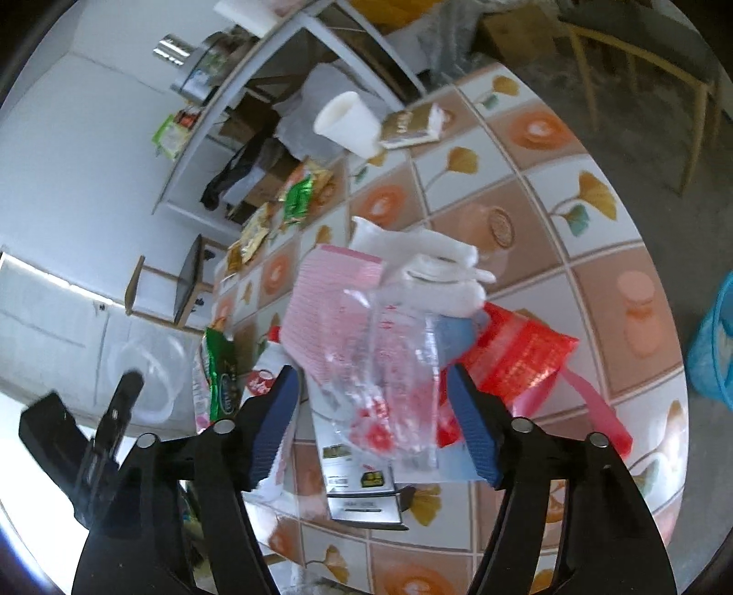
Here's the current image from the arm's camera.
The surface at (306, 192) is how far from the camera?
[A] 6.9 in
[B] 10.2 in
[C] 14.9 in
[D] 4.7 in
C
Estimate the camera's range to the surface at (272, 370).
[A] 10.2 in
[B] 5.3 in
A
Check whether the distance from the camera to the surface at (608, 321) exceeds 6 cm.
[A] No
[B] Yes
B
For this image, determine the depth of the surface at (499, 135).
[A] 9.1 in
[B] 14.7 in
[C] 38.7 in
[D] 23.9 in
A
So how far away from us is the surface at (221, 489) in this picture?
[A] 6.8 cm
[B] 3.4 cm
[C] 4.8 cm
C
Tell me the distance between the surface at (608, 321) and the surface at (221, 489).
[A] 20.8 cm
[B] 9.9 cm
A
